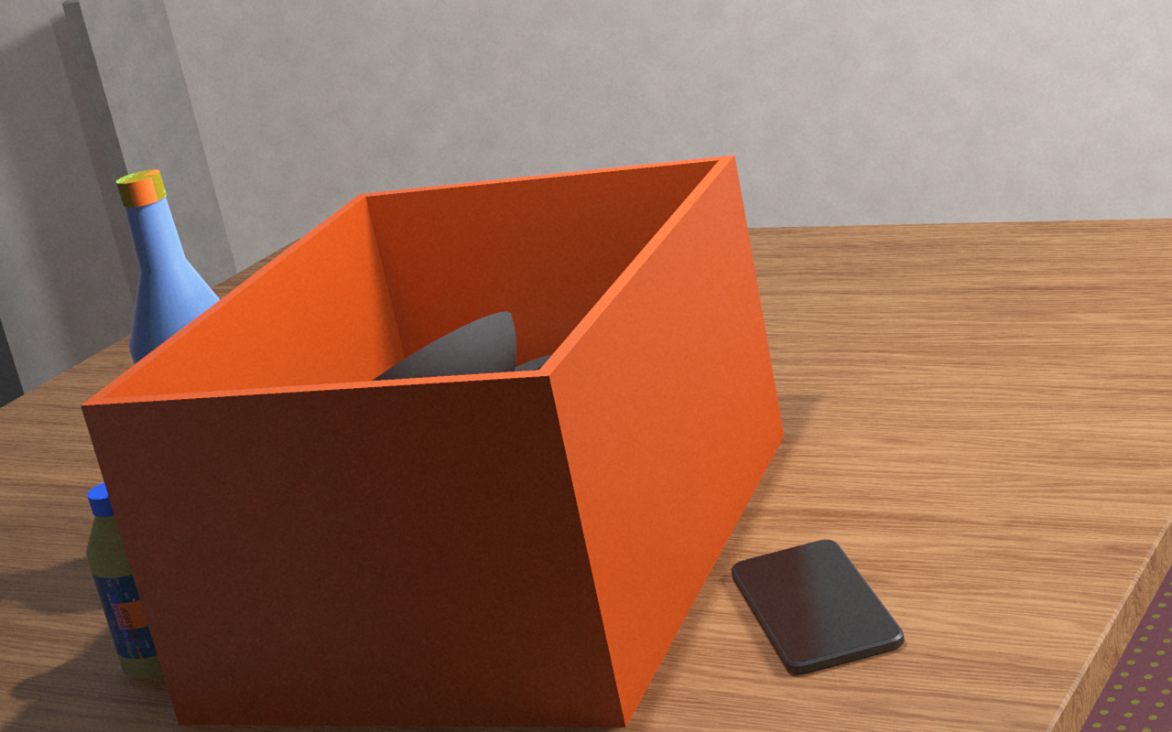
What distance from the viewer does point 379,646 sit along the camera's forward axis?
1175mm

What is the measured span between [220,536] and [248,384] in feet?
0.588

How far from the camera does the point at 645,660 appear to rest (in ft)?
3.863

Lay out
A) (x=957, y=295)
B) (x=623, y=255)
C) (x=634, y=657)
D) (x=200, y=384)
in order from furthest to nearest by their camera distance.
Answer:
(x=957, y=295) > (x=623, y=255) > (x=200, y=384) > (x=634, y=657)

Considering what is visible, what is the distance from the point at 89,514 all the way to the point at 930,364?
68.7 cm

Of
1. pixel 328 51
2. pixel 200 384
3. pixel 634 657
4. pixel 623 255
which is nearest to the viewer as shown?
pixel 634 657

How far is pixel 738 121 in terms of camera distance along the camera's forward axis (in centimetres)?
360.9

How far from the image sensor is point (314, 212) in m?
3.918

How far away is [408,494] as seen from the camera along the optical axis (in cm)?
112.5

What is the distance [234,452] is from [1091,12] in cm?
253.7

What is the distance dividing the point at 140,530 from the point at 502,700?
0.795 feet

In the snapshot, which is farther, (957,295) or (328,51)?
(328,51)

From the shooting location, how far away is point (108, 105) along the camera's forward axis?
12.171ft

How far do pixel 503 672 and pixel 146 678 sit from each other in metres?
0.296

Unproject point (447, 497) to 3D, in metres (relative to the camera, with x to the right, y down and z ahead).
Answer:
(-0.078, 0.074, 1.118)

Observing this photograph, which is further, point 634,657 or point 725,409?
point 725,409

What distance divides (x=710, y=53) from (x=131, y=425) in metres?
2.526

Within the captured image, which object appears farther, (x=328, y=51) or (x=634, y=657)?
(x=328, y=51)

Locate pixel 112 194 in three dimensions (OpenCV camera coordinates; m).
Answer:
(-0.959, -0.348, 4.027)

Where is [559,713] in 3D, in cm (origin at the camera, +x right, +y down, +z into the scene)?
(-1.5, 20.1, 115.2)

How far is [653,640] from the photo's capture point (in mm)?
1193

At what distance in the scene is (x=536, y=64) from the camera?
3.672 m

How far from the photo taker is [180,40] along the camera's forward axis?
3851 millimetres
